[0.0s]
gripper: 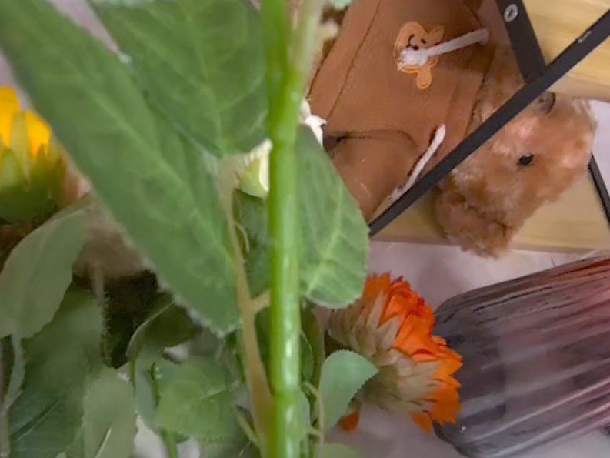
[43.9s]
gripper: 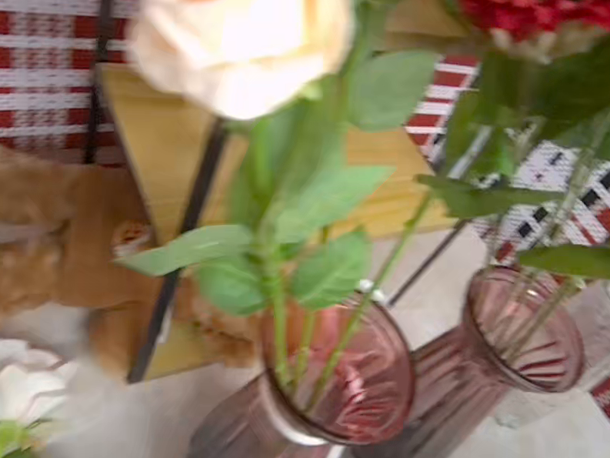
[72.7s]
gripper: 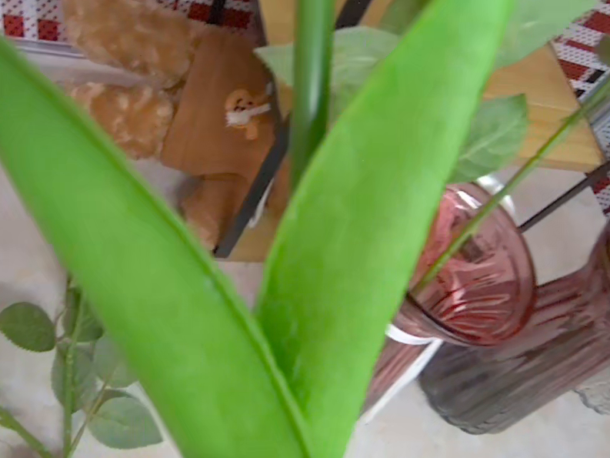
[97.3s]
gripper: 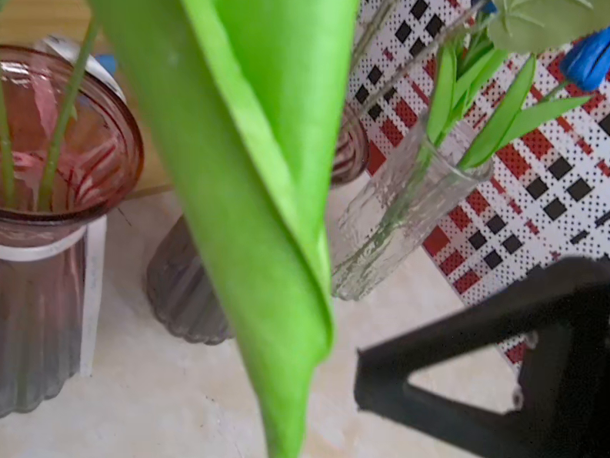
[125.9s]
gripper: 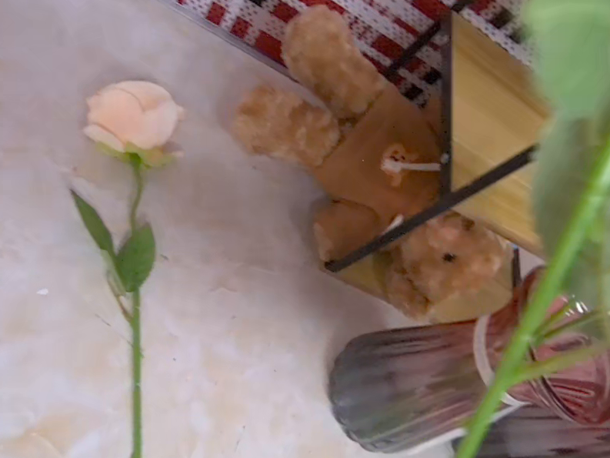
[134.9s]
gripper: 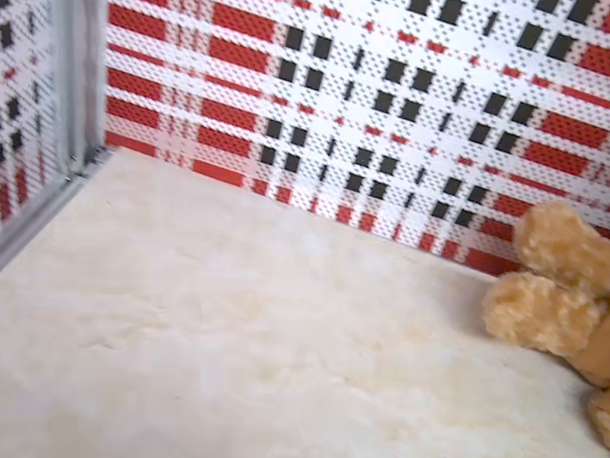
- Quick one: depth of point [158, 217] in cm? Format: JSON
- {"result_cm": 54.9}
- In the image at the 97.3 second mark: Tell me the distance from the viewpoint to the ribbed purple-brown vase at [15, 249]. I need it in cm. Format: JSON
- {"result_cm": 23.2}
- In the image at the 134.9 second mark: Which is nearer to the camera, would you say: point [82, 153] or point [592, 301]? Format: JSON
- {"result": "point [592, 301]"}
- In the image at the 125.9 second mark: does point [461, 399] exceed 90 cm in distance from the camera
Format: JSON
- {"result": false}
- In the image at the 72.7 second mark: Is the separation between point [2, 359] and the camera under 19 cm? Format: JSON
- {"result": false}
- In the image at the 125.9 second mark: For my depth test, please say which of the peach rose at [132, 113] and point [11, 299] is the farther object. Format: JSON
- {"result": "peach rose at [132, 113]"}
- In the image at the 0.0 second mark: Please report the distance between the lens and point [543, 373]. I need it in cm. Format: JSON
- {"result_cm": 27.1}
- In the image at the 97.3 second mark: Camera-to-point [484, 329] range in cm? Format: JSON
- {"result_cm": 14.1}
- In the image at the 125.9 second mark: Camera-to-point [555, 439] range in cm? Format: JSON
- {"result_cm": 46.5}
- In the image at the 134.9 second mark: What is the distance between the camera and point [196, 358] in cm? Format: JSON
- {"result_cm": 42.6}
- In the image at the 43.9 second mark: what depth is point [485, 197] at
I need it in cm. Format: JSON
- {"result_cm": 25.1}
